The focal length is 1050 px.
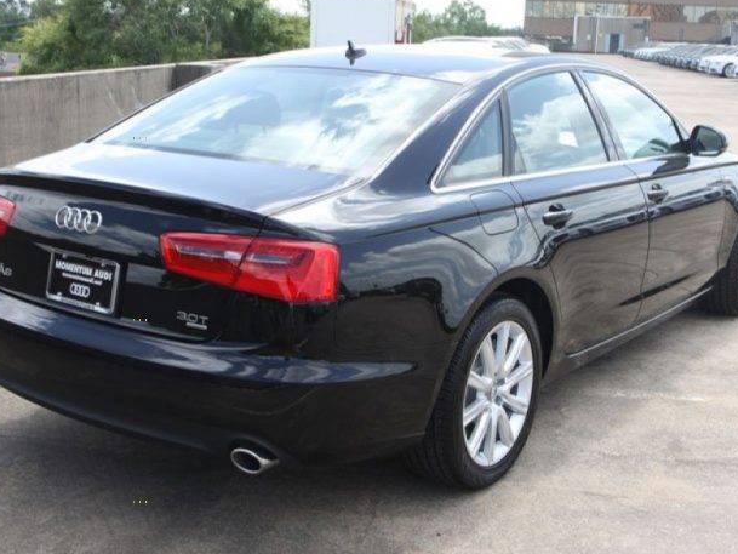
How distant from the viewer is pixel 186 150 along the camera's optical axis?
3.93 metres

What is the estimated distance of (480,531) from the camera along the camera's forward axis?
3.66 m

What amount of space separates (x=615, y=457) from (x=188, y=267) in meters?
2.08

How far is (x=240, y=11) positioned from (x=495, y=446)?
43905 mm

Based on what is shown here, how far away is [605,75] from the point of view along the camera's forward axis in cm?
520

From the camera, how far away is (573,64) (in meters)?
4.90

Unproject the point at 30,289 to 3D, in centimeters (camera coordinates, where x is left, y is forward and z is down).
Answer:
(118, 366, 4)

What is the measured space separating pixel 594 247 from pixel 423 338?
4.32 ft

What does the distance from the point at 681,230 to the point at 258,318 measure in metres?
2.95

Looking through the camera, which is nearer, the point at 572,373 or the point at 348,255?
the point at 348,255

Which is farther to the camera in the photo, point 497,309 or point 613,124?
point 613,124

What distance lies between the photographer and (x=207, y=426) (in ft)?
10.7

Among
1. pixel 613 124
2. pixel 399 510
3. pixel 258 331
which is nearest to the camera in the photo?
pixel 258 331

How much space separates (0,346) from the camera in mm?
3683

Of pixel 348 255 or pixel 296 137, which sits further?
pixel 296 137

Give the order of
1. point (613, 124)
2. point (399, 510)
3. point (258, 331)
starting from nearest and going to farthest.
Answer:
point (258, 331), point (399, 510), point (613, 124)

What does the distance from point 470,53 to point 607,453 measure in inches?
72.4

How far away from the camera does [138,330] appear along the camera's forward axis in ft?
11.0

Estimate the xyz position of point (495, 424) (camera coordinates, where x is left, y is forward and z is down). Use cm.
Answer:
(-48, 397, 56)

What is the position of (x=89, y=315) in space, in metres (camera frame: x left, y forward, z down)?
(0.92, 3.46, 0.13)

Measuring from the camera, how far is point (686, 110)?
26.5 m

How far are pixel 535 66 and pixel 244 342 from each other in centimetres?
211

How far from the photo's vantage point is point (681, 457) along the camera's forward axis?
4.38 m
